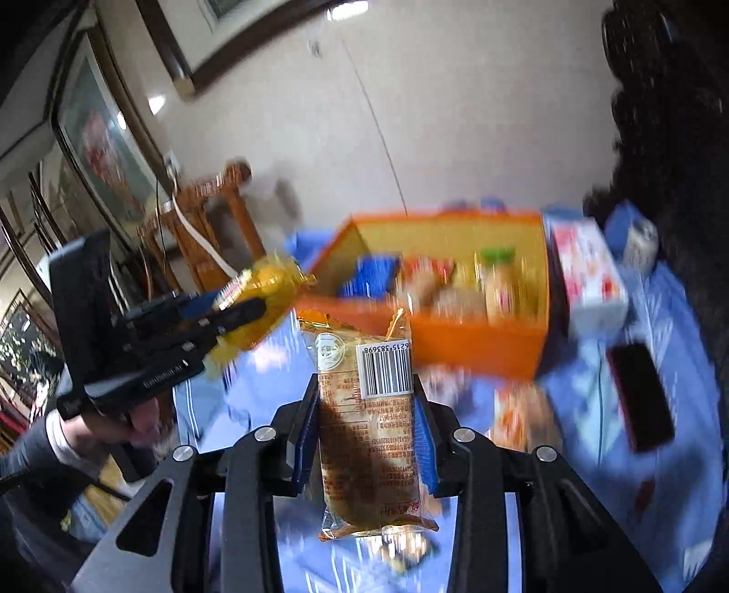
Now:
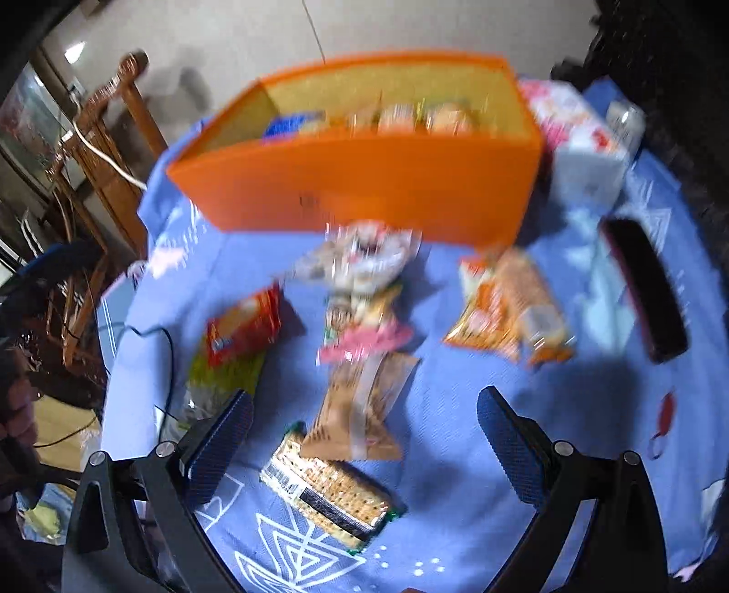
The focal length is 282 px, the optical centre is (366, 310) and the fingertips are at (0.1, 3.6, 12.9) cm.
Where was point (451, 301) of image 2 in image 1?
[486, 418]
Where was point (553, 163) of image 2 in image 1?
[569, 312]
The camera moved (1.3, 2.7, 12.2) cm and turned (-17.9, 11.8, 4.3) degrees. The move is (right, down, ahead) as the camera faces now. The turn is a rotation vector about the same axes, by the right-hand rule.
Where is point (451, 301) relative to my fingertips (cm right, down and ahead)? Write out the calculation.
Match in image 1: (486, 418)
Lens distortion: too large to triangulate
Depth by eye: about 21.6 cm
Right of the camera: about 6.8 cm
Down from the camera: about -0.7 cm
From the fingertips = (right, down, depth) - fingertips = (6.8, -0.7, 21.6) - (0.1, 3.6, 12.9) = (6.7, -4.3, 8.7) cm
Is that point where the fingertips would close? no
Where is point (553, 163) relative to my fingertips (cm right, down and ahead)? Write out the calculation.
Match in image 1: (569, 312)
Lens distortion: too large to triangulate
Depth by eye: about 19.0 cm
Right of the camera: about 17.2 cm
Down from the camera: about -13.5 cm
From the fingertips = (right, down, depth) - fingertips = (17.2, -13.5, 19.0) - (0.1, 3.6, 12.9) = (17.1, -17.1, 6.1) cm
Is that point where the fingertips would close? no
